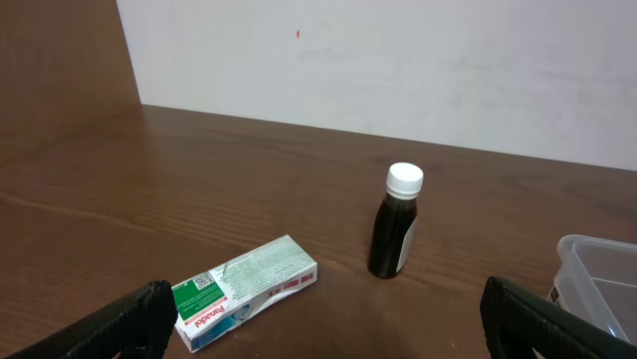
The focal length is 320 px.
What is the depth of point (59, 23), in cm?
51.0
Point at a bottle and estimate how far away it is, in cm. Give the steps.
Position in the image: (399, 224)
Opposite edges: (375, 217), (415, 224)
Size in pixels = √((415 - 375)² + (224 - 217)²) = 41 px
Physical size ≈ 3.6 cm
Distance from the camera = focal length · physical size / size in pixels = 320 · 3.6 / 41 = 28.1 cm
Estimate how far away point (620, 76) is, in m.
0.477
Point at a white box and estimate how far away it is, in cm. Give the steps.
Position in the image: (244, 289)
Opposite edges: (226, 263), (257, 314)
Size in pixels = √((257 - 226)² + (314 - 263)²) = 60 px
Physical size ≈ 5.1 cm
Distance from the camera = focal length · physical size / size in pixels = 320 · 5.1 / 60 = 27.2 cm
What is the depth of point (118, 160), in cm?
49.5
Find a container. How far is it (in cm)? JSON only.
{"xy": [597, 264], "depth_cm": 21.6}
